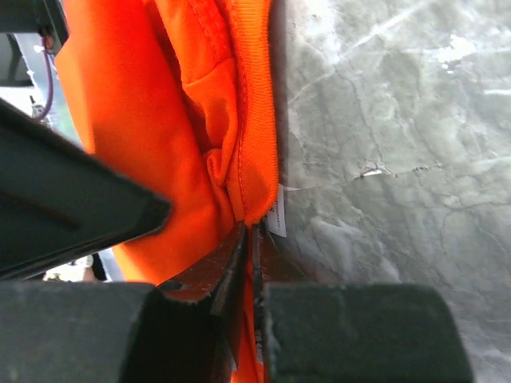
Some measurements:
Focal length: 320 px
The side of the image the bright orange cloth t-shirt at (x=165, y=79) must move toward to reach the small white tag is the right.
The way the small white tag must go, vertically in the frame, to land at the bright orange cloth t-shirt at (x=165, y=79) is up.
